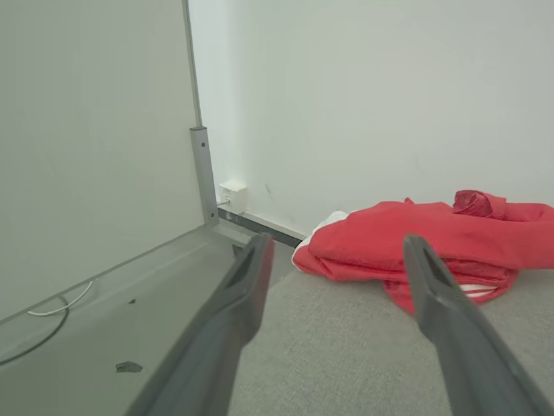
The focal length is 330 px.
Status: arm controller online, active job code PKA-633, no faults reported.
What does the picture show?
A gripper's two fingers reach toward a crumpled red and white cloth on a grey surface, with a pale wall behind and a panel to the left.
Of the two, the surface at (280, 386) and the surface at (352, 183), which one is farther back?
the surface at (352, 183)
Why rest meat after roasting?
Resting lets the meat hold on to more of its juices when it is cut.
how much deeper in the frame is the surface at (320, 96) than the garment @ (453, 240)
54.0 cm
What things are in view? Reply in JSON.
["red and white cloth", "two gripper fingers", "grey surface", "pale wall", "large pale panel", "metal post", "small white box on the wall", "white cable", "dark cable", "small dark scrap"]
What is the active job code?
The active job code is PKA-633.
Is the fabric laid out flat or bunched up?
It is bunched up in a loosely folded heap.
